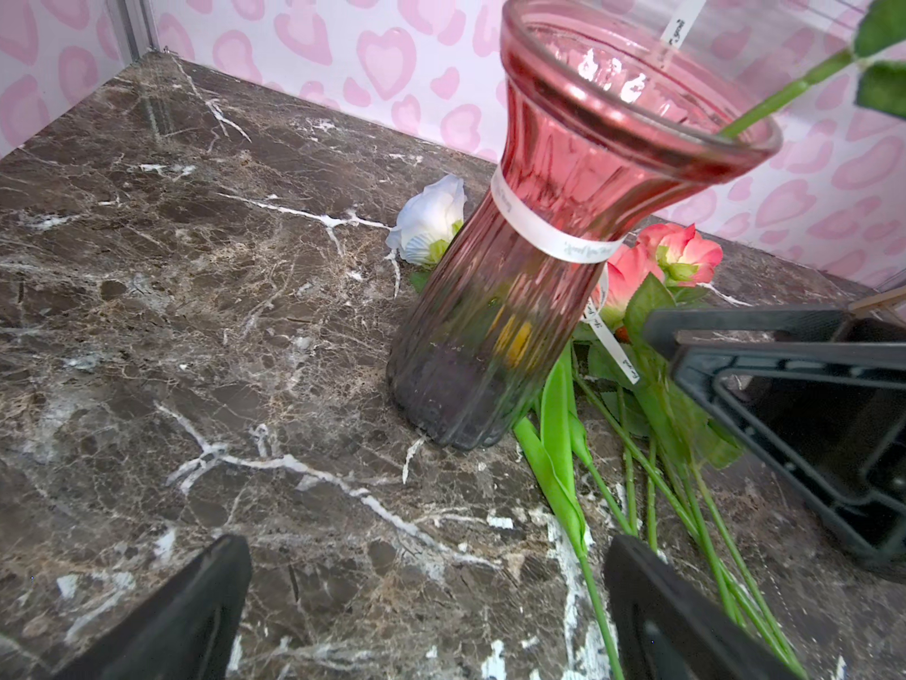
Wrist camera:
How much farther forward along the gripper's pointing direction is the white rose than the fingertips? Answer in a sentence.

Projected onto the approach axis, the distance from the fingertips to the white rose comes to 25.2 cm.

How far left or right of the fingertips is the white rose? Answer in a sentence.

The side offset from the fingertips to the white rose works out to 0.6 cm right.

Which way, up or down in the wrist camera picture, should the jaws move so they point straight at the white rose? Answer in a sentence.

In the wrist camera image, pointing straight at the white rose requires the gripper to move up.

